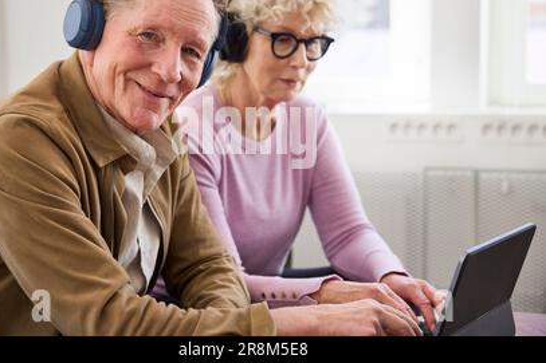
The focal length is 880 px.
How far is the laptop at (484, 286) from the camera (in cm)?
98.3
